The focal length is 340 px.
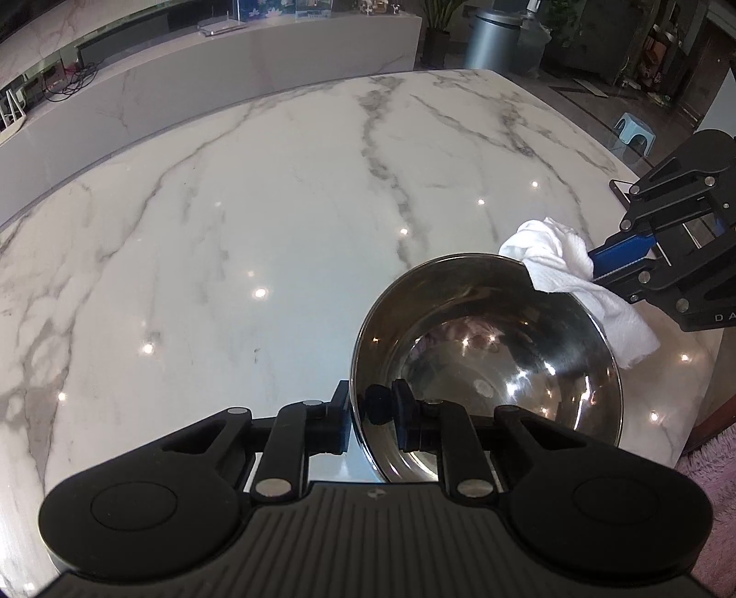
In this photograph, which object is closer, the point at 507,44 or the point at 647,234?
the point at 647,234

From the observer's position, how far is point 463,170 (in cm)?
31.8

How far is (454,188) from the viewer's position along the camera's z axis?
30.2cm

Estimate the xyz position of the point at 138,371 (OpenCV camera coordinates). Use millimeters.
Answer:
(-155, 42, 183)

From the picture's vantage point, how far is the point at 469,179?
12.26 inches

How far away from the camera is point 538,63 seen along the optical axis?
156.9cm

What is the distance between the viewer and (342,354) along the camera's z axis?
8.17 inches

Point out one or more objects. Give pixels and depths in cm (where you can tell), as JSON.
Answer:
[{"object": "pink rug", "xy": [718, 469]}, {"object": "white marble table", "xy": [231, 254], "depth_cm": 23.7}, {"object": "marble counter", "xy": [208, 74], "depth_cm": 92.9}, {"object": "shiny steel bowl", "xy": [507, 350], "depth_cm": 18.2}, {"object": "crumpled white cloth", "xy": [553, 262], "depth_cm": 15.5}, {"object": "grey bin", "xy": [492, 40], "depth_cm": 127.3}]

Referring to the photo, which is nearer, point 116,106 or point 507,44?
point 116,106

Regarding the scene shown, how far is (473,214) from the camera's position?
0.285m

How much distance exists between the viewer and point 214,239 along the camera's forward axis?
0.797ft

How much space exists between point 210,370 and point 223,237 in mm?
109

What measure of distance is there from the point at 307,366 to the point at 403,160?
0.733 ft

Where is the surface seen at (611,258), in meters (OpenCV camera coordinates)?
(0.134, -0.027, 0.161)

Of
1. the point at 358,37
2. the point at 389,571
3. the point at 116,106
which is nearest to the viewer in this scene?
the point at 389,571

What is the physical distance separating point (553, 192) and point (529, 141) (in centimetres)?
10.6

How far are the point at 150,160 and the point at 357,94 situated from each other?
0.271 m

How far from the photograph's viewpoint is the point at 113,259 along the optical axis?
22.4cm
